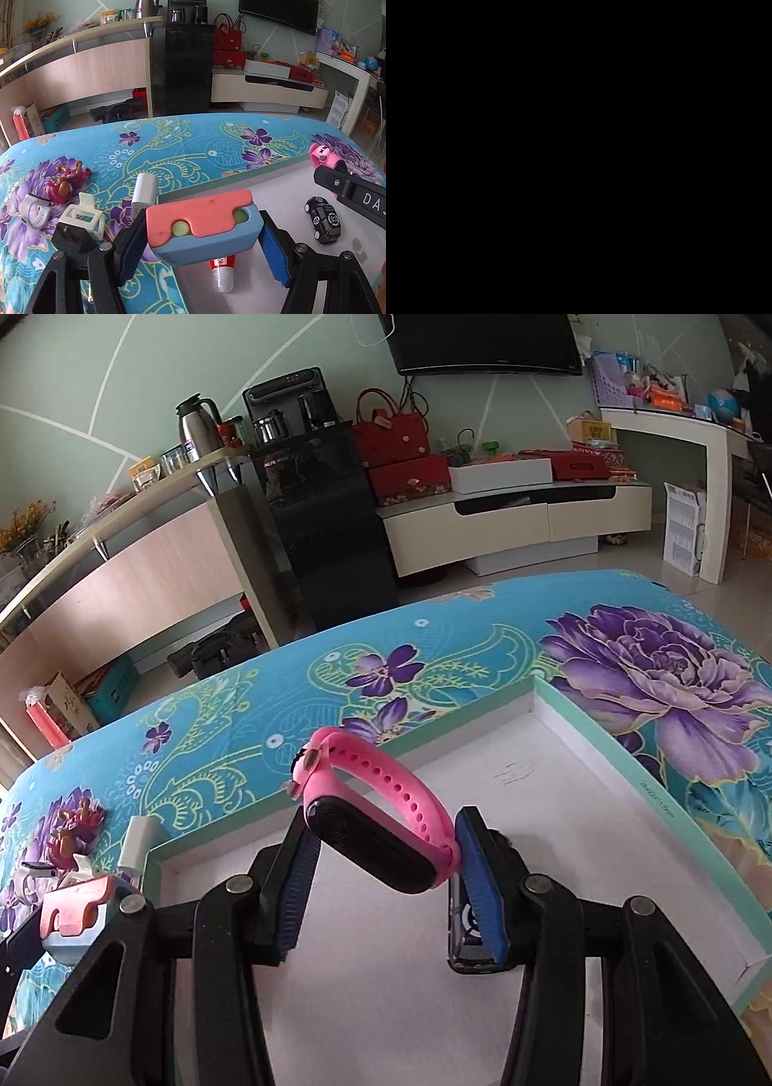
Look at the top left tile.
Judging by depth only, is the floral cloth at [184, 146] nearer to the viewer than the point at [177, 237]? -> no
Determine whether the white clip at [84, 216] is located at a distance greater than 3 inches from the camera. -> yes
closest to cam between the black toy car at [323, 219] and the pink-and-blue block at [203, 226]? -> Looks like the pink-and-blue block.
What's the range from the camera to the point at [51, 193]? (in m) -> The point at [51, 193] sits about 0.187 meters away.
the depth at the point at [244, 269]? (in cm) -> 14.8 centimeters from the camera.
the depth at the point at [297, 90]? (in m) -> Somewhere near 1.340 meters.
